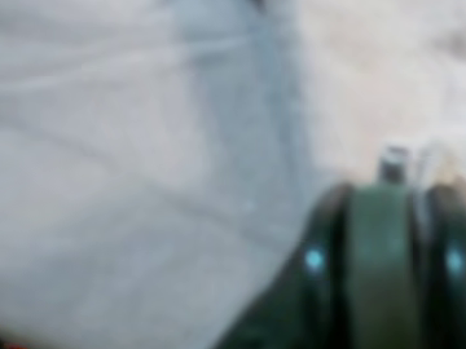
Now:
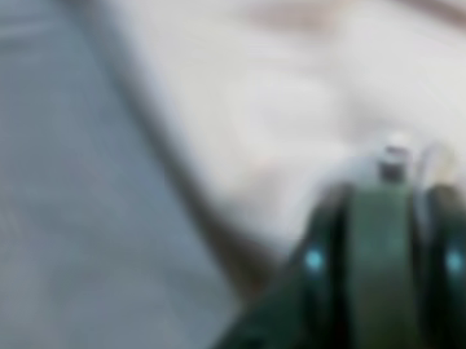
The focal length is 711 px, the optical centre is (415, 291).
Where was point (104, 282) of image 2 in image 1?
hidden
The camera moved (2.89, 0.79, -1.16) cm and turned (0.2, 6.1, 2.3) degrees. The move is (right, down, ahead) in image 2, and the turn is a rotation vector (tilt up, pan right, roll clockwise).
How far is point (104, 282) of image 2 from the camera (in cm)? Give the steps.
In image 1: hidden, so can't triangulate
Depth by eye ≈ 17.2 cm
